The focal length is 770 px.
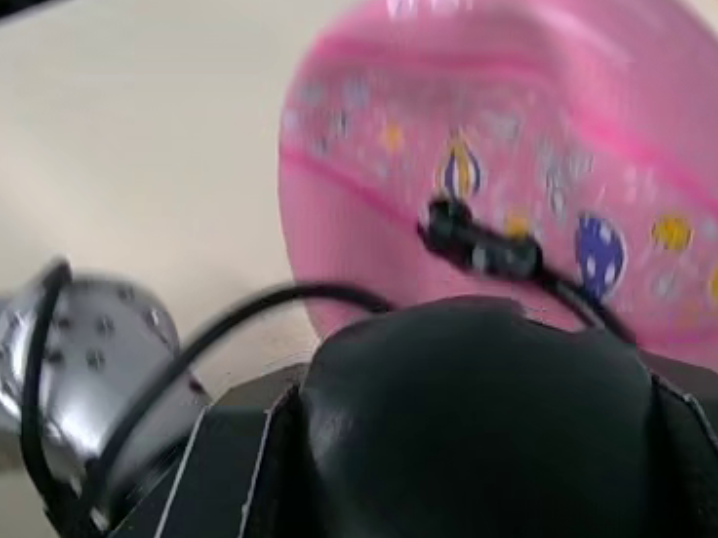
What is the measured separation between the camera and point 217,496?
0.064 metres

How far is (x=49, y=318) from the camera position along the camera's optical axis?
23.5cm

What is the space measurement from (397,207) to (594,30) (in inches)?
3.48

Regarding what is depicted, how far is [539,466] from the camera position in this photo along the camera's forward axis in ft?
0.221

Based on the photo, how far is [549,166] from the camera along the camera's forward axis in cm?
24.3

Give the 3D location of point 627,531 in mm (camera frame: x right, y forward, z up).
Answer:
(24, 66, -24)

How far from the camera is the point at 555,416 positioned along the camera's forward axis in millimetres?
71

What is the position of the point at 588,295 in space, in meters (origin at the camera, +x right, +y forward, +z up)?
(0.067, 0.218, -0.008)

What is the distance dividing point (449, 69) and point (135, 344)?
135mm

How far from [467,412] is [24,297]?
8.21 inches

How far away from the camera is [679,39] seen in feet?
0.705

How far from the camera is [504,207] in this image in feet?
0.845

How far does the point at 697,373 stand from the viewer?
8.0 centimetres

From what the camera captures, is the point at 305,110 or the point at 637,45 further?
the point at 305,110

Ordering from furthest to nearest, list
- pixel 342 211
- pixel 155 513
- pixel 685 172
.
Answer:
1. pixel 342 211
2. pixel 685 172
3. pixel 155 513

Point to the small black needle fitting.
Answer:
(469, 238)

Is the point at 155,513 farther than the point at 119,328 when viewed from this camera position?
No

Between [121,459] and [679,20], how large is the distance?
7.83 inches
